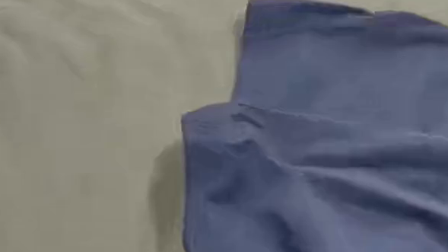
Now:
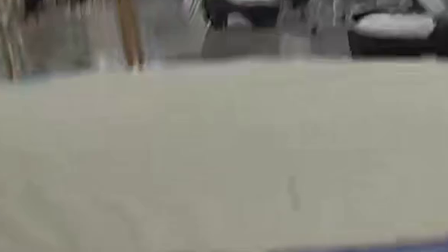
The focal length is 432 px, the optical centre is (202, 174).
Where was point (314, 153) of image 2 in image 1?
out of view
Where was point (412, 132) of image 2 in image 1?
out of view
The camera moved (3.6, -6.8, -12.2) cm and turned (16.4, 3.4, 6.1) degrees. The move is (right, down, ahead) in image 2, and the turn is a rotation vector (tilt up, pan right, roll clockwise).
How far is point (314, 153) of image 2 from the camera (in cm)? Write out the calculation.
Same point in image 1: out of view, so can't triangulate
Depth by eye ≈ 60.9 cm
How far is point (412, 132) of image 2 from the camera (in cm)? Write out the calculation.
Same point in image 1: out of view, so can't triangulate
Depth by eye ≈ 66.2 cm
